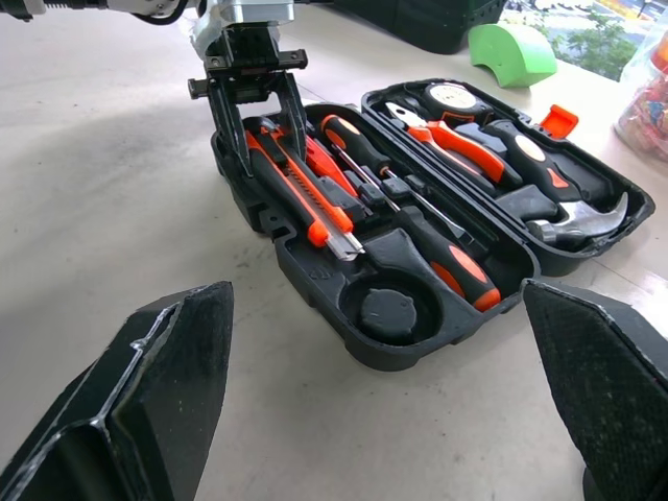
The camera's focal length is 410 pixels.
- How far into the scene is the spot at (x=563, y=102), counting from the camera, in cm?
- 46.0 cm
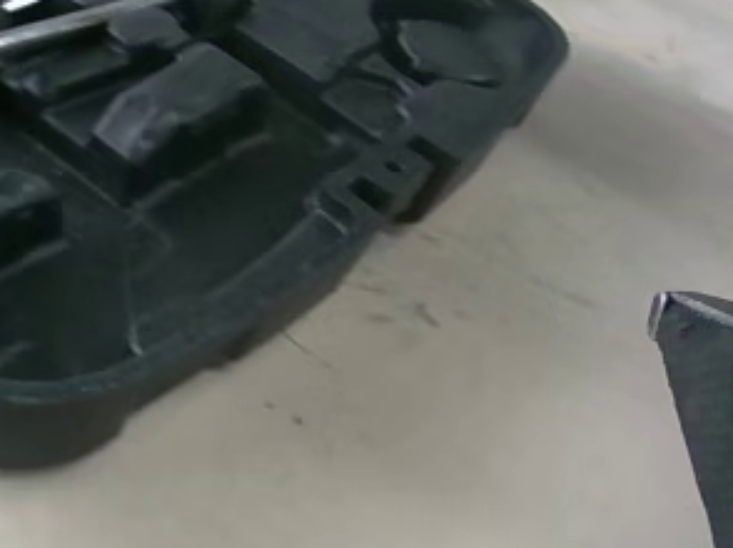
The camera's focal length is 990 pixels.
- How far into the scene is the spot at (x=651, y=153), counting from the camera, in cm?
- 33.9 cm
